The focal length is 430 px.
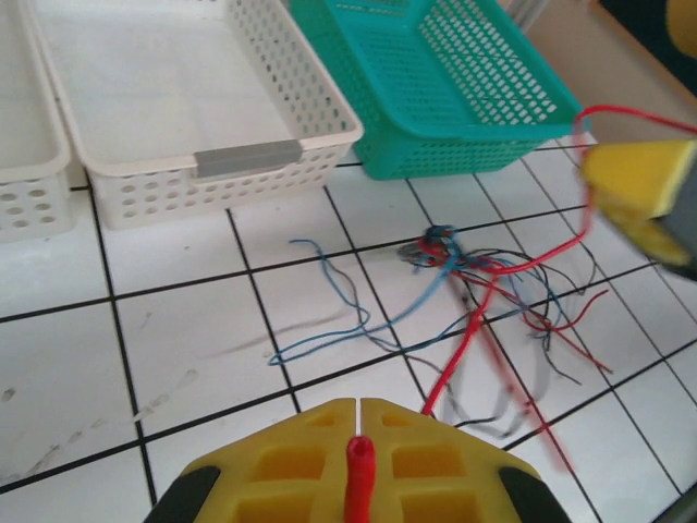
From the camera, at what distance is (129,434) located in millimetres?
261

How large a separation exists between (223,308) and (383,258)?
154 millimetres

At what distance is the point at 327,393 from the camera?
0.317m

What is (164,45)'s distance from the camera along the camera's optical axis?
44.2 centimetres

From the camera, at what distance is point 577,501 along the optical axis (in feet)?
1.112

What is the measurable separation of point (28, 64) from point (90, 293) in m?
0.231

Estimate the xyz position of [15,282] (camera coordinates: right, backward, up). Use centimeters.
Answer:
(-21.9, -28.3, -1.2)

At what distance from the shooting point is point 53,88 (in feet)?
0.902

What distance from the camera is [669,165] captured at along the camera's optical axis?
172 millimetres

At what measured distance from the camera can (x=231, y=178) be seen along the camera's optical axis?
32.5 centimetres

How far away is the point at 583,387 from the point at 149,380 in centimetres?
37.4

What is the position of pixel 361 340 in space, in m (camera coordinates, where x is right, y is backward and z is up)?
(0.012, -0.349, -0.062)

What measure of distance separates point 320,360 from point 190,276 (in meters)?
0.118

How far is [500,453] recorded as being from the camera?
68 millimetres

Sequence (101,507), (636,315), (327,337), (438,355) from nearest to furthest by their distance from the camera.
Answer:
(101,507)
(327,337)
(438,355)
(636,315)

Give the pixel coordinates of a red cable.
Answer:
(356, 484)

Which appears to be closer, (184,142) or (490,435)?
(490,435)

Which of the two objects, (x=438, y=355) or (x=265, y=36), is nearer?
(x=438, y=355)
